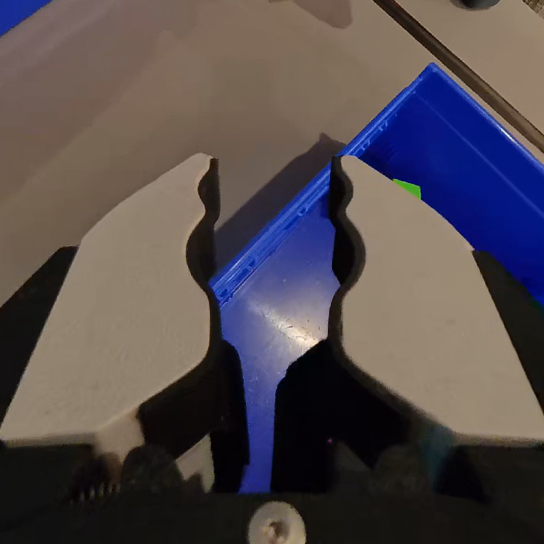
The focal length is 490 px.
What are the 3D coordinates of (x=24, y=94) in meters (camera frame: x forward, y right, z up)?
(0.329, -0.173, 0.126)

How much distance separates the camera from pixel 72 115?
337 millimetres

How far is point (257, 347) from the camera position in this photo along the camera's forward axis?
342 mm

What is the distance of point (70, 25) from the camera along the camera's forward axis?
0.351m

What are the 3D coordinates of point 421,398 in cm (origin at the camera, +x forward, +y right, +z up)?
(7.1, 2.1, -1.7)

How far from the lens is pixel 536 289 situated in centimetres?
40.4

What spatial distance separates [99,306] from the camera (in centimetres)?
8.4

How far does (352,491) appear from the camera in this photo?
307 millimetres

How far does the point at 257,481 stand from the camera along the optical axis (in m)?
0.322

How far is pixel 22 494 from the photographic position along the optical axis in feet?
0.202

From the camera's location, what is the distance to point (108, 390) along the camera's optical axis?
7.2cm
